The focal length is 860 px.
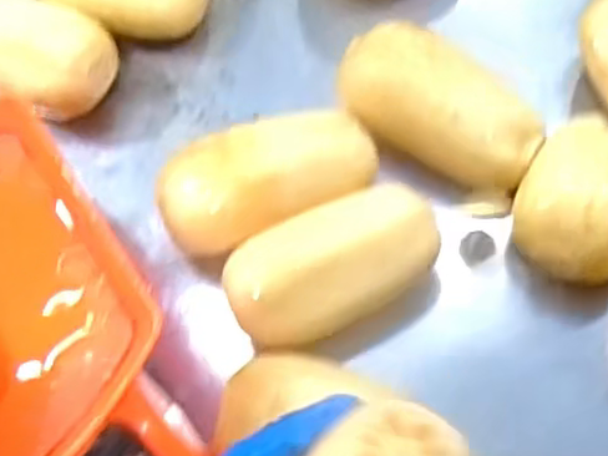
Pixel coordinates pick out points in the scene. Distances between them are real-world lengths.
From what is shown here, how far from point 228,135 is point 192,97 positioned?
4.63 inches

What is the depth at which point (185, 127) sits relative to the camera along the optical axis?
65.8cm

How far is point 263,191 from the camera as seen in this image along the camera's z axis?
0.551 meters

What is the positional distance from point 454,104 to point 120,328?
0.846 feet

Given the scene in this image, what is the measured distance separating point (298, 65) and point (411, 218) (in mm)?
198

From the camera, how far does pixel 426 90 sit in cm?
56.9

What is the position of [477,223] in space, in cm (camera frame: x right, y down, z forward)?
(12.5, -0.3, 60.3)

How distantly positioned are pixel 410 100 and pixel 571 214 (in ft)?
0.432

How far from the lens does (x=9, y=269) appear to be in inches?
19.43

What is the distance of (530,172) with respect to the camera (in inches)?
21.69

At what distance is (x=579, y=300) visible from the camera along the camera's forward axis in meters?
0.569

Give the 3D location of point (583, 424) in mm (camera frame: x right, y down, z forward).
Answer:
(186, 130, 552)

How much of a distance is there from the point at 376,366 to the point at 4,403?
241 mm

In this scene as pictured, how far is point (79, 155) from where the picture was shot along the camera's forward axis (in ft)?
2.141

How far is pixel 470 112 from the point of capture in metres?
0.563

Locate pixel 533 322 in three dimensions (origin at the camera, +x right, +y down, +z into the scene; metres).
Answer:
(0.160, 0.066, 0.583)

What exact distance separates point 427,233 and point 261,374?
138mm

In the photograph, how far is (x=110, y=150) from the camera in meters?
0.655
